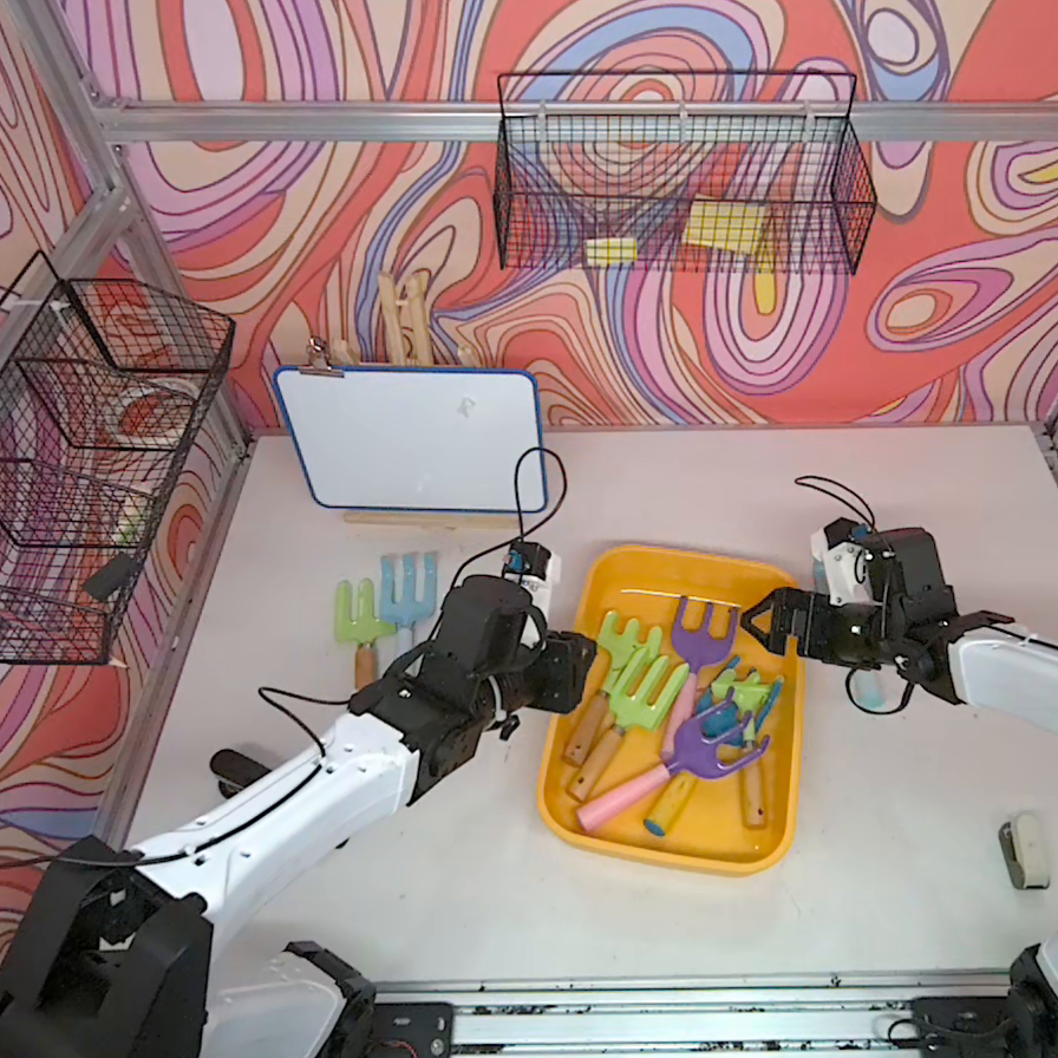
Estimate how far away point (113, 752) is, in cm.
97.5
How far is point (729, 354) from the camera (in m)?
1.175
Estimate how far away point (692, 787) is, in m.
0.885
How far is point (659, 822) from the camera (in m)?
0.860
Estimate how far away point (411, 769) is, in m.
0.578
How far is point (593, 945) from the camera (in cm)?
81.4
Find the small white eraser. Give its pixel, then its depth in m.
(1025, 844), 0.827 m
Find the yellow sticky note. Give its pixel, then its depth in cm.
(725, 224), 91.2 cm
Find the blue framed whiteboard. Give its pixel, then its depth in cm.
(474, 425), 98.8 cm
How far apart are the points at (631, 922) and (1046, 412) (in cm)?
92.3
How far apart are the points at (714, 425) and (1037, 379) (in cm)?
45.3
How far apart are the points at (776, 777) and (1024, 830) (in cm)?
23.8
